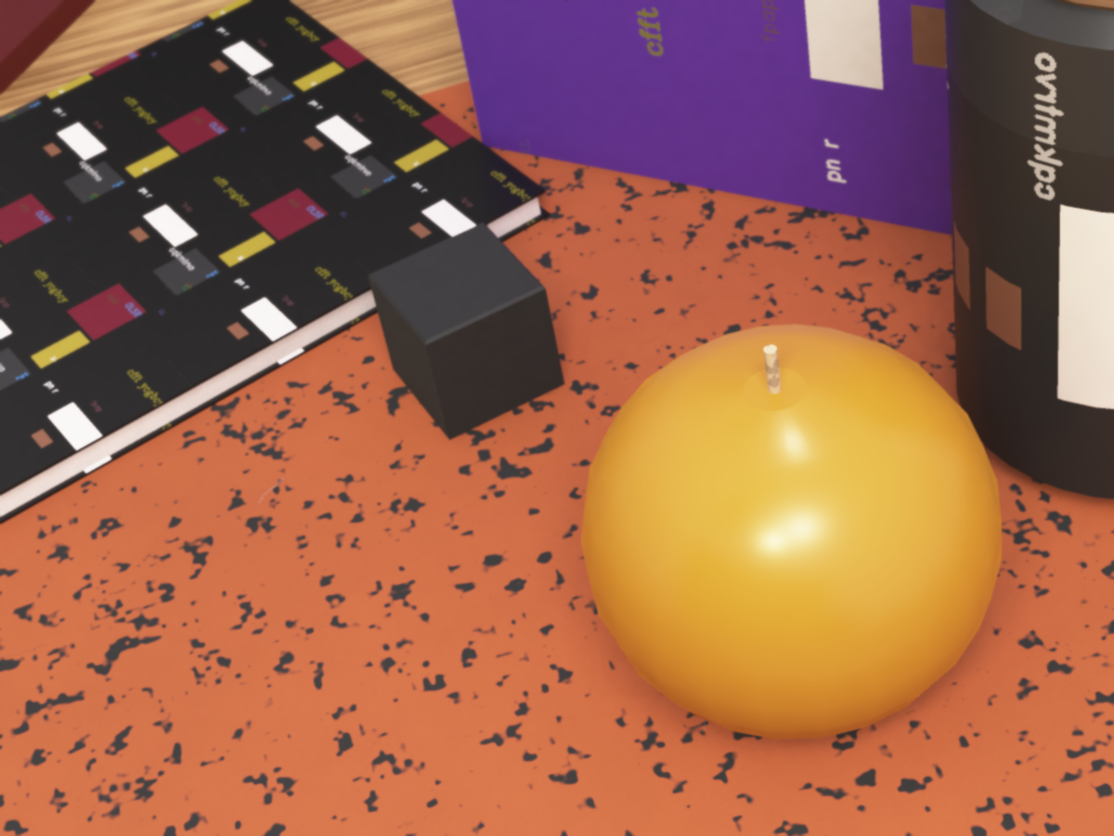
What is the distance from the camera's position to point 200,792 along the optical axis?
17.94 inches

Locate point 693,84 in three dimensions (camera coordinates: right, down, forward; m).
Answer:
(0.036, -0.087, 0.558)

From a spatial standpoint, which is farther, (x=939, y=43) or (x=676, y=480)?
(x=939, y=43)

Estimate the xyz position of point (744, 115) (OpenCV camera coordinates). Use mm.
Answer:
(49, -79, 557)

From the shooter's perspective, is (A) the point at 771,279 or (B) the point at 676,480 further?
(A) the point at 771,279

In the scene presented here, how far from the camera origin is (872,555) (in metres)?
0.392

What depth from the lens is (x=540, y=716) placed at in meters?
0.457

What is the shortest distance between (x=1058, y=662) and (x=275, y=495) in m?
0.190

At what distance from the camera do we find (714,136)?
0.567 m

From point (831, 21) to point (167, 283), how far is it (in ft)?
0.617

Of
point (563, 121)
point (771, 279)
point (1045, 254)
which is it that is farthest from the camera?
point (563, 121)

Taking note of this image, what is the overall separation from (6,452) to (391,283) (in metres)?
0.106

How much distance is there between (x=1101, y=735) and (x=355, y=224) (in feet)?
0.819

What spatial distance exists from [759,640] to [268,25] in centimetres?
33.5

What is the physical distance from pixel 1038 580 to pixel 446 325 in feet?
0.486

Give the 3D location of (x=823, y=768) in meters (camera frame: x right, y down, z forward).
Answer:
(0.054, 0.071, 0.436)

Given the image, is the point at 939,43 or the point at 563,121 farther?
the point at 563,121

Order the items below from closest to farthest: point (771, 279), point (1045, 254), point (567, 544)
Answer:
point (1045, 254) → point (567, 544) → point (771, 279)

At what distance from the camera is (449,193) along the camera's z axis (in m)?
0.583

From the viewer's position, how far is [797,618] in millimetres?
393

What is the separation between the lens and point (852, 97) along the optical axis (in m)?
0.536

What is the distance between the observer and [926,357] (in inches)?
20.50

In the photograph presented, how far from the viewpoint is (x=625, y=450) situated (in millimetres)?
415
